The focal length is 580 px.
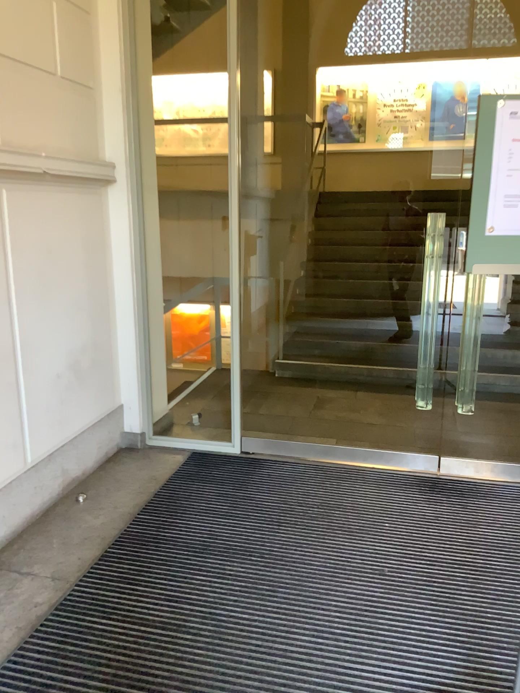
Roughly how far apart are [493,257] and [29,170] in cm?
221

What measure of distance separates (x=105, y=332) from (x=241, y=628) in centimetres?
205

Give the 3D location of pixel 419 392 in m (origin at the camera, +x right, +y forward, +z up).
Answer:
(0.95, 3.43, -0.32)

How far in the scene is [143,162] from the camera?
3684 mm

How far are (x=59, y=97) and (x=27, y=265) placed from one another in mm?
917

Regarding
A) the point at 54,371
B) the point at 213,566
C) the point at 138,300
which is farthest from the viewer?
the point at 138,300

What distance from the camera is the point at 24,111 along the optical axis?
106 inches

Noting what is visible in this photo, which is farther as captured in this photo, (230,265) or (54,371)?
(230,265)

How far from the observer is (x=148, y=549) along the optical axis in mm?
2680

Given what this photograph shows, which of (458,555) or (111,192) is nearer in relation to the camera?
(458,555)

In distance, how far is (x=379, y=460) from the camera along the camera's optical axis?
3572mm

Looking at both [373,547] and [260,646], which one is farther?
[373,547]

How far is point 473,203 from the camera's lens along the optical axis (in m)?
1.34

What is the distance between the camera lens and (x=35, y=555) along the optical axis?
265 cm

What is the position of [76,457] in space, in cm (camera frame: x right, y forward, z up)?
(-105, 333, -68)

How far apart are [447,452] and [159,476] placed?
5.87ft

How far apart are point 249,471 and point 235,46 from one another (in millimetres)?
2479

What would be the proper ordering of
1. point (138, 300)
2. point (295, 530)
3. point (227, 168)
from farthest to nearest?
point (138, 300)
point (227, 168)
point (295, 530)

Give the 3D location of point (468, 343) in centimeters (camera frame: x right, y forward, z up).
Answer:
(118, 328, -3)

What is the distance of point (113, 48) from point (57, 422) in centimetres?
215

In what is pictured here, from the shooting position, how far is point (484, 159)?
1306 millimetres

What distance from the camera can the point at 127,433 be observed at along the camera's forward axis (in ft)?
12.7

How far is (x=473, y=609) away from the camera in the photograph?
2.30 meters
